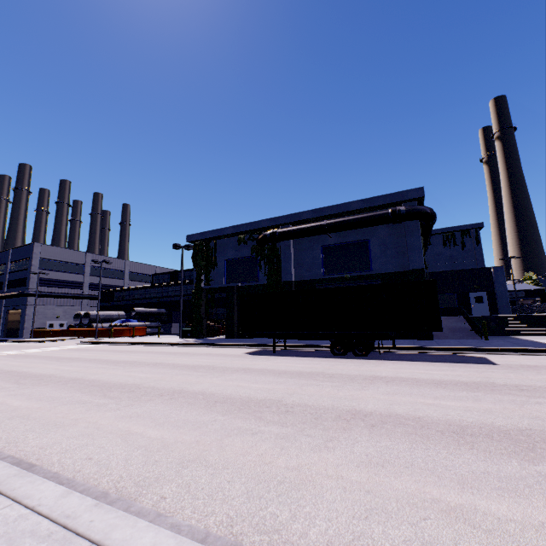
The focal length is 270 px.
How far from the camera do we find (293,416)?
221 inches

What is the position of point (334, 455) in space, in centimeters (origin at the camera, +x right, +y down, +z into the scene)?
(91, 267, 400)

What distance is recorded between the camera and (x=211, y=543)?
7.82 feet

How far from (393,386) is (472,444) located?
3.57m

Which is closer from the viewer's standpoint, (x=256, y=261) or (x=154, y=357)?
(x=154, y=357)

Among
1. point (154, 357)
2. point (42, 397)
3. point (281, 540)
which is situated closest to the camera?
point (281, 540)

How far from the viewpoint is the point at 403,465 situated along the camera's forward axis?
12.1 ft

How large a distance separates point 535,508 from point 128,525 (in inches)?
156

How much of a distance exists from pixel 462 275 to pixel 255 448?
109 ft

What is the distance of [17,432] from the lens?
5164 millimetres

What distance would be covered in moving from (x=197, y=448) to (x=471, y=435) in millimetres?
4482

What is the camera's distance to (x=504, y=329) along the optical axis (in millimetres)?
21125

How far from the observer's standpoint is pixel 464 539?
2.44 meters

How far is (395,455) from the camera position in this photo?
12.9 feet

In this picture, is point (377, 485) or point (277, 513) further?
point (377, 485)

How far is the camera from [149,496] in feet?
10.4

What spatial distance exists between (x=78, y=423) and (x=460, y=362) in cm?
1313

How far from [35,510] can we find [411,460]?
14.3ft

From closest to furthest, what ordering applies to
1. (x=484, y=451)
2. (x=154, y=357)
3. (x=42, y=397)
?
(x=484, y=451) < (x=42, y=397) < (x=154, y=357)

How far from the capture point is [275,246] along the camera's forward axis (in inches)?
984

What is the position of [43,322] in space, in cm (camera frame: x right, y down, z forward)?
(-3719, 793, 4416)

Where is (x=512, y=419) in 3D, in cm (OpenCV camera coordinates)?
(451, 276, 515)

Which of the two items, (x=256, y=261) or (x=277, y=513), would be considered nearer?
(x=277, y=513)
